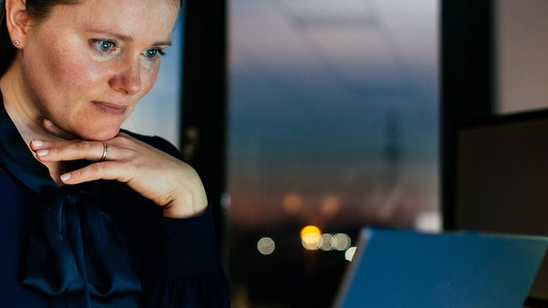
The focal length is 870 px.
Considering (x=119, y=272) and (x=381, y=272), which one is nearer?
(x=381, y=272)

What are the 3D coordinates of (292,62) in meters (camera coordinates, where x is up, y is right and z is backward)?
(0.52, 0.10, -4.90)

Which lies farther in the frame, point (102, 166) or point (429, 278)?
point (102, 166)

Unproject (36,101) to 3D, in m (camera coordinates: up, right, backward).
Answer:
(0.07, -0.30, -1.10)

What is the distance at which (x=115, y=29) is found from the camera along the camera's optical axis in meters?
1.04

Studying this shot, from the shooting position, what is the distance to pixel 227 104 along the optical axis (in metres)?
2.59

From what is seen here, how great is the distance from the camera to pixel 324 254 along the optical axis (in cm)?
371

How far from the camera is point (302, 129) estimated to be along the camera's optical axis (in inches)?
201

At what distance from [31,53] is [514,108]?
1.55m

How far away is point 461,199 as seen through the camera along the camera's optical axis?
1.79 meters

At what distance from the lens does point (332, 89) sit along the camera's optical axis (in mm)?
5042

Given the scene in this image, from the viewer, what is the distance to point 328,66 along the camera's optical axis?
4956 millimetres

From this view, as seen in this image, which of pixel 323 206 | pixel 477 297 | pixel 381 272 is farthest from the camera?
pixel 323 206

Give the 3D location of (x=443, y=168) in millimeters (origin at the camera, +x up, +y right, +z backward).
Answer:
(-41, 479, -2494)

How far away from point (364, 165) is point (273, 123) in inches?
23.3

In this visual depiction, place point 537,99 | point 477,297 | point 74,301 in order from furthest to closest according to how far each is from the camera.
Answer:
1. point 537,99
2. point 74,301
3. point 477,297

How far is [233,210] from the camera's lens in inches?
112

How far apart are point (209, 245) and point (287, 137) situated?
3896mm

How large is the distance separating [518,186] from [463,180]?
160mm

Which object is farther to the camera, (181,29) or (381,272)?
(181,29)

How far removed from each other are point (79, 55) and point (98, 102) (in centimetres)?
6

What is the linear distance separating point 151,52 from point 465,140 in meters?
0.89

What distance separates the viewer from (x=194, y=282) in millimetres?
1145
